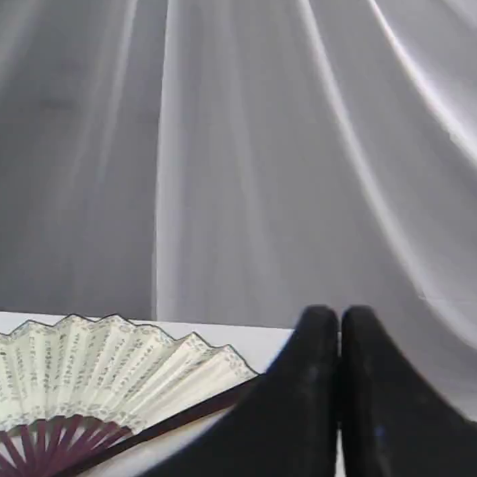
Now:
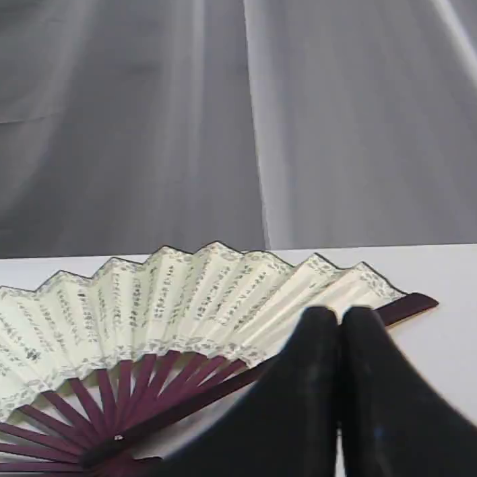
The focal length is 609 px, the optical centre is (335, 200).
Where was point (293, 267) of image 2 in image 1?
[175, 341]
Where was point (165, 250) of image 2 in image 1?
[73, 318]
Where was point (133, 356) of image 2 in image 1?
[46, 416]
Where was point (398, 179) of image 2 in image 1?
[279, 232]
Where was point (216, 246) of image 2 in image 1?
[115, 318]
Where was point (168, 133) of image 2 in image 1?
[74, 165]
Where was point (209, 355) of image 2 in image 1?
[105, 420]
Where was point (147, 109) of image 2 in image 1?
[57, 140]
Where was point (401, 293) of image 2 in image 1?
[253, 373]
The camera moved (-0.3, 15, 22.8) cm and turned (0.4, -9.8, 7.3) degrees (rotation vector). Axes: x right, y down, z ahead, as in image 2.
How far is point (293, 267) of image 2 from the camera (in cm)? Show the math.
Same point in image 1: (175, 341)
Lens distortion: small
Corrected for the turn = (175, 341) rotated by (-0.4, 9.8, -7.3) degrees = (301, 354)
Shift in y = 354 - 267 = 87 px
Pixels from centre = 354 - 200 = 154 px
Depth = (focal length * move down - pixels from centre * move ahead) / shift = (609 * 15 - 154 * 22.8) / 87 = (9135 - 3511.2) / 87 = 5623.8 / 87 = 64.6 cm
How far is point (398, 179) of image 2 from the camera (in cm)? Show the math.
Same point in image 1: (279, 232)
Lens distortion: small
Corrected for the turn = (279, 232) rotated by (-0.4, 9.8, -7.3) degrees = (388, 236)
Shift in y = 236 - 179 = 57 px
Pixels from centre = 236 - 200 = 36 px
Depth = (focal length * move down - pixels from centre * move ahead) / shift = (609 * 15 - 36 * 22.8) / 57 = (9135 - 820.8) / 57 = 8314.2 / 57 = 145.9 cm
